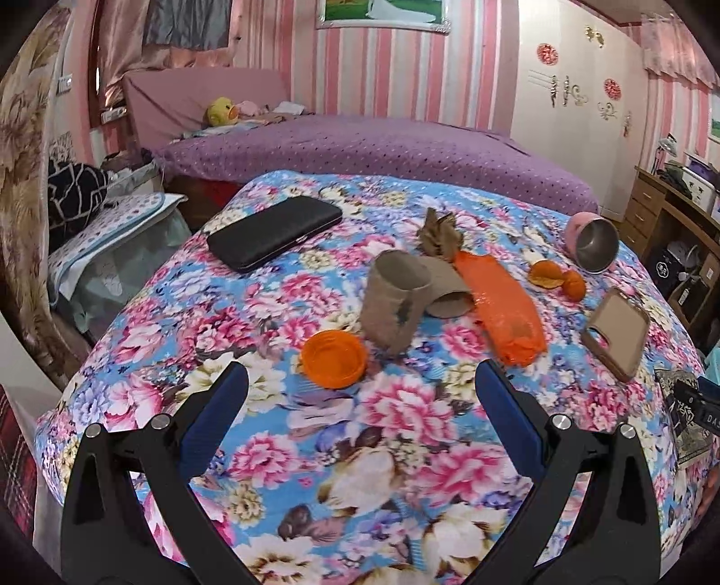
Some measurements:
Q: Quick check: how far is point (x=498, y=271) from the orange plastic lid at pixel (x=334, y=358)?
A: 18.5 cm
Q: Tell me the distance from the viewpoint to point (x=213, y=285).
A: 22.8 cm
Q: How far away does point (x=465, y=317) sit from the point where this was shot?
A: 21.5 cm
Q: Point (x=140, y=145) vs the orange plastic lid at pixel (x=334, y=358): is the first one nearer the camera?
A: No
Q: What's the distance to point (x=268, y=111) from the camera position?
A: 212.8 cm
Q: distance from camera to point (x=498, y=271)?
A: 25.4 cm
